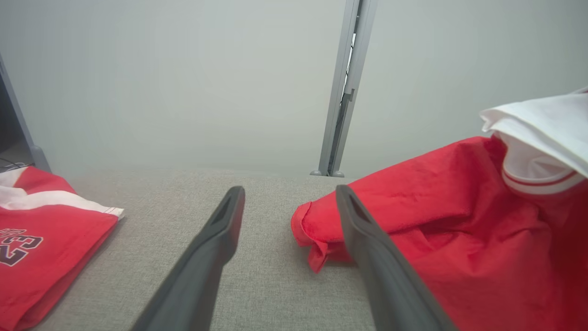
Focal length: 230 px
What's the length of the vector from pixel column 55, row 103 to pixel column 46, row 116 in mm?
61 millimetres
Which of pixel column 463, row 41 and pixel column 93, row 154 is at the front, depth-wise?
Pixel column 463, row 41
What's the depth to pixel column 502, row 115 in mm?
187 millimetres
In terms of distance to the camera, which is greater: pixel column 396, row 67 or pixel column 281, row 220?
Pixel column 396, row 67
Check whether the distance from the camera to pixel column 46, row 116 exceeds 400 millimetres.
Yes
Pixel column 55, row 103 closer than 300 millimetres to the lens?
No
